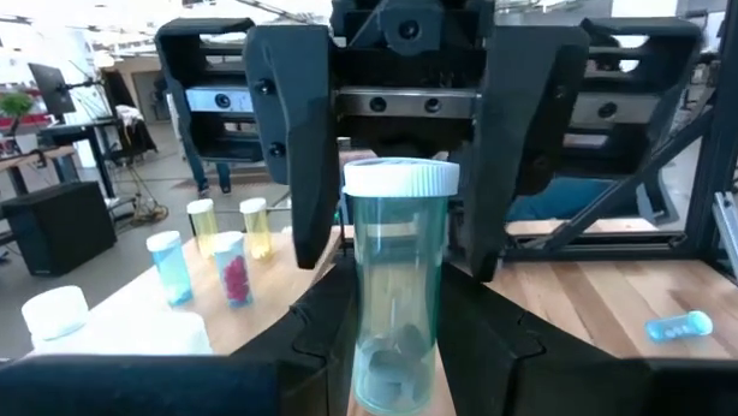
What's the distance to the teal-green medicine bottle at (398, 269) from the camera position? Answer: The camera is 9.0 cm from the teal-green medicine bottle at (398, 269).
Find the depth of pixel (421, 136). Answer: Roughly 15.1 cm.
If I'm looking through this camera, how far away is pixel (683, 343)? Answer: It's roughly 44.2 cm from the lens.
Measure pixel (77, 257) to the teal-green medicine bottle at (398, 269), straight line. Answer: Best guess: 345.2 cm.
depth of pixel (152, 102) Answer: 490.5 cm, roughly.
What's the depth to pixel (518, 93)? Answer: 11.6 cm.
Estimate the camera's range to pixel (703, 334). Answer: Looks like 44.6 cm.
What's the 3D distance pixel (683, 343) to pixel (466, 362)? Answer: 51.2 cm
